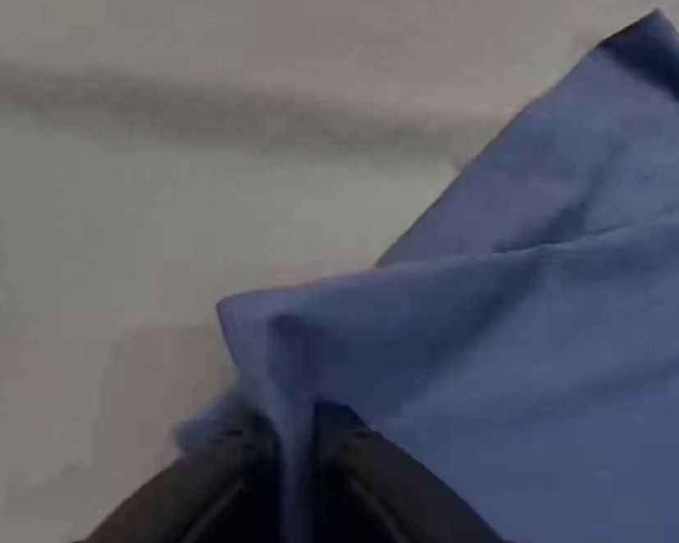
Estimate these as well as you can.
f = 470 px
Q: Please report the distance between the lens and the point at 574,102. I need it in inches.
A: 8.5 inches
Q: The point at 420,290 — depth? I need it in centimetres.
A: 13.1 centimetres
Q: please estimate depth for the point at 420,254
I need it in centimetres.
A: 15.2 centimetres
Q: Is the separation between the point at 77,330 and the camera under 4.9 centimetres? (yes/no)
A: no
